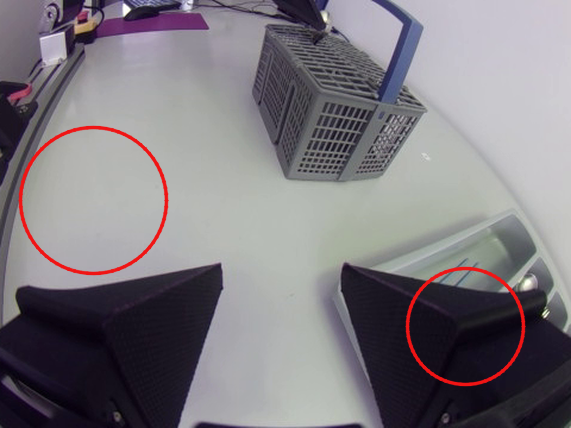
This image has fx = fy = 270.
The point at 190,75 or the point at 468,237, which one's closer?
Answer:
The point at 468,237.
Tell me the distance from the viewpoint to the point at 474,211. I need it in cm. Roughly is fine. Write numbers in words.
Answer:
Thirty-eight centimetres.
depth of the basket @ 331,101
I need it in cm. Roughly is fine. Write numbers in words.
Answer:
Twenty-three centimetres.
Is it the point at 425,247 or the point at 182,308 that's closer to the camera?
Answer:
The point at 182,308.
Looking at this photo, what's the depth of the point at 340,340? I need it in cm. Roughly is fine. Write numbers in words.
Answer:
Twenty-one centimetres.
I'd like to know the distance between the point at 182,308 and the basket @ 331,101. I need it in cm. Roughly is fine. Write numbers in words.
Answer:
Twenty-two centimetres.
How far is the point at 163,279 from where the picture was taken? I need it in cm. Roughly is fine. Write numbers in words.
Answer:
Eight centimetres.
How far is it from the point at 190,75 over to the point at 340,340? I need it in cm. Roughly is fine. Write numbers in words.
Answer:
Forty-six centimetres.
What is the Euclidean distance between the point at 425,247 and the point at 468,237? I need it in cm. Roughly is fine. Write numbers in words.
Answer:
Eight centimetres.
